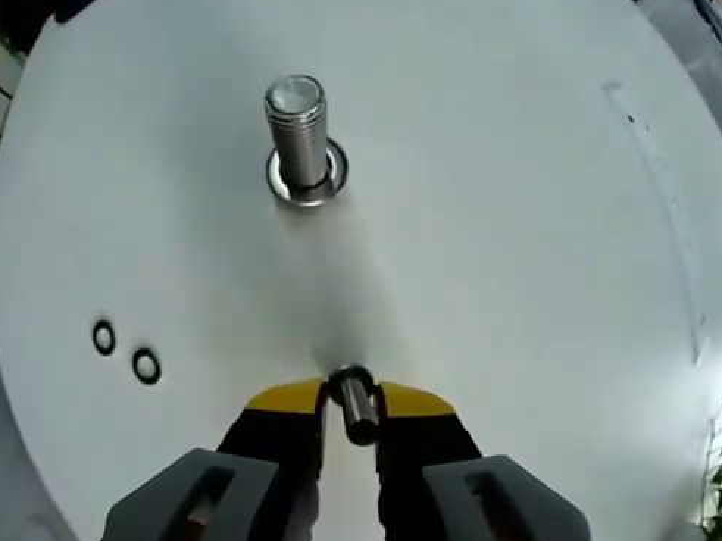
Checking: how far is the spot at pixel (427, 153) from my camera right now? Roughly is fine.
15 centimeters

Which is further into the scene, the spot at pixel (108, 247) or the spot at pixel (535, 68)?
the spot at pixel (535, 68)

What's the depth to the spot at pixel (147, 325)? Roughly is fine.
13 centimeters

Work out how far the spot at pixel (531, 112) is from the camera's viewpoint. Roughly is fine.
17 centimeters

